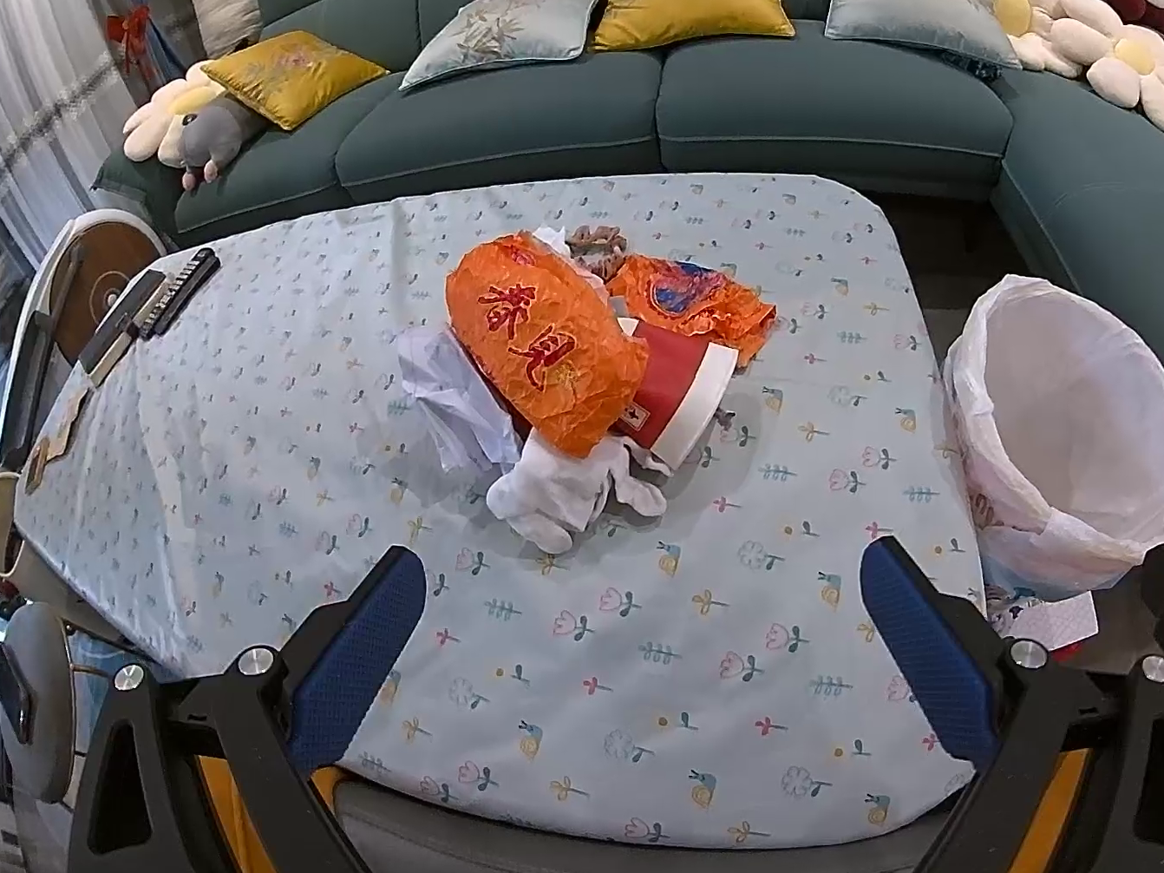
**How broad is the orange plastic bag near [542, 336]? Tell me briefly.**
It measures about 8.0 cm.

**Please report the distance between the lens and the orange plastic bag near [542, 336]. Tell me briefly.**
The orange plastic bag near [542, 336] sits about 29.9 cm away.

